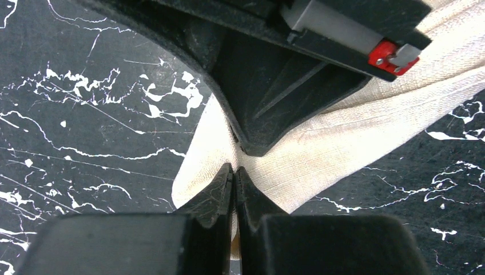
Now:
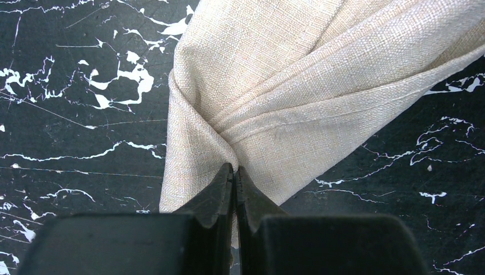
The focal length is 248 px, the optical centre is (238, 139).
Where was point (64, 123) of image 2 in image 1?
[117, 126]
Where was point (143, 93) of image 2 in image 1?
[191, 109]
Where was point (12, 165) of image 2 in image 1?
[65, 157]
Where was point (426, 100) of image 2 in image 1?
[444, 144]
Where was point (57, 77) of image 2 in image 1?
[119, 86]
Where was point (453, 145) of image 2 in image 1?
[466, 188]
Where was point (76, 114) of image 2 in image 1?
[129, 120]
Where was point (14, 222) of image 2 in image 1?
[56, 207]
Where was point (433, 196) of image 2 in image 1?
[444, 233]
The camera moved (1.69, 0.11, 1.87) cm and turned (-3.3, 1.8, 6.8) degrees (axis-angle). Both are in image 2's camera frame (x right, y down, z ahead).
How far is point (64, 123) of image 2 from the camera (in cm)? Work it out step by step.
In image 1: (117, 126)
Lens distortion: small
Without the rotation = (117, 126) rotated by (3.3, -1.8, -6.8) degrees = (105, 127)
Parallax in x = 105 - 64 = 41 px
Pixels from centre = 105 - 238 = -133 px
Depth = (focal length · move right - pixels from centre · move ahead) / parallax = (248 · 1.69 - (-133) · 1.87) / 41 = (419.12 - (-248.71)) / 41 = 667.83 / 41 = 16.3 cm
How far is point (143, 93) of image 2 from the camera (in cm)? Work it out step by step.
In image 1: (191, 109)
Lens distortion: small
Without the rotation = (191, 109) rotated by (3.3, -1.8, -6.8) degrees = (178, 101)
Parallax in x = 178 - 143 = 35 px
Pixels from centre = 178 - 238 = -60 px
Depth = (focal length · move right - pixels from centre · move ahead) / parallax = (248 · 1.69 - (-60) · 1.87) / 35 = (419.12 - (-112.2)) / 35 = 531.32 / 35 = 15.2 cm
